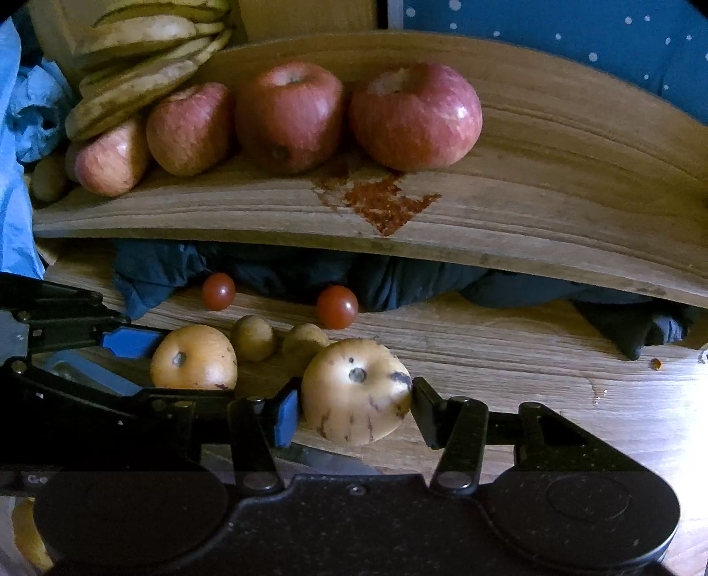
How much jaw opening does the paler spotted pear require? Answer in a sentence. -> That'd be about 4.4 cm.
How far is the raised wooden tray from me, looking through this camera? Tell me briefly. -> Maybe 15.2 cm.
